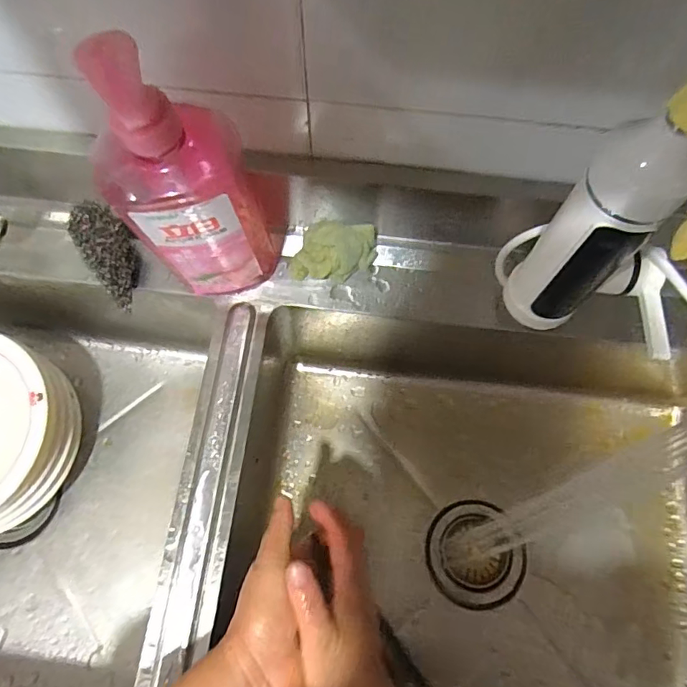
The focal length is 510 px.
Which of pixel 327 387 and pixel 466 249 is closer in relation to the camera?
pixel 466 249

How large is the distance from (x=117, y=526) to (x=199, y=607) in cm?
24.3

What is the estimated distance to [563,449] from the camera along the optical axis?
62.6 centimetres

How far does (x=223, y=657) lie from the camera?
33.3 cm

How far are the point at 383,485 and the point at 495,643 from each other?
0.206m

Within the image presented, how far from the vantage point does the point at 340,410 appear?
0.634 metres

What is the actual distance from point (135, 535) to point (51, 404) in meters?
0.181

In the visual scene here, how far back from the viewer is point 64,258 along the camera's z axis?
54.8cm

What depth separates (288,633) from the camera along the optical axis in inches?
13.89

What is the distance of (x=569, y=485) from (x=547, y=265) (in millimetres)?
333

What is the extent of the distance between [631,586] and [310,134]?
23.49 inches

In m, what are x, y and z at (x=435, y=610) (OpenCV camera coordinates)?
(0.102, 0.297, 0.564)

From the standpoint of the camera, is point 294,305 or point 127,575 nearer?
point 294,305

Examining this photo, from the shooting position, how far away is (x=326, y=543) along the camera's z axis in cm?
41.8

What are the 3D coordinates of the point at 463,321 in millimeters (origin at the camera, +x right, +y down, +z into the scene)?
(125, -23, 529)

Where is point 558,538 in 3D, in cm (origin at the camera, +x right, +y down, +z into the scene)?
(25.2, 22.9, 59.6)

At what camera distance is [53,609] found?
55.9 cm

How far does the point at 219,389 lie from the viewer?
461 mm

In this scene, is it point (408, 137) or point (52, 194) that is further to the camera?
point (52, 194)

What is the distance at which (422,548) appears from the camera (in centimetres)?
58.6

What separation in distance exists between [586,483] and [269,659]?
44.0cm
